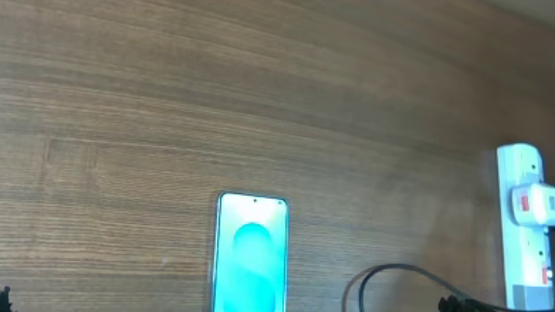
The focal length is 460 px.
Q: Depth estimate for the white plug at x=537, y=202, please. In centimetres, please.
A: 55.2 cm.
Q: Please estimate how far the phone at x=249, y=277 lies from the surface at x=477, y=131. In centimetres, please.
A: 37.1 cm.
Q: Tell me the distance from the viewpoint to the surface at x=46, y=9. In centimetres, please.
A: 37.2 cm.
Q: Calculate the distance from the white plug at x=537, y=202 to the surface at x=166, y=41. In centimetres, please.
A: 44.9 cm.
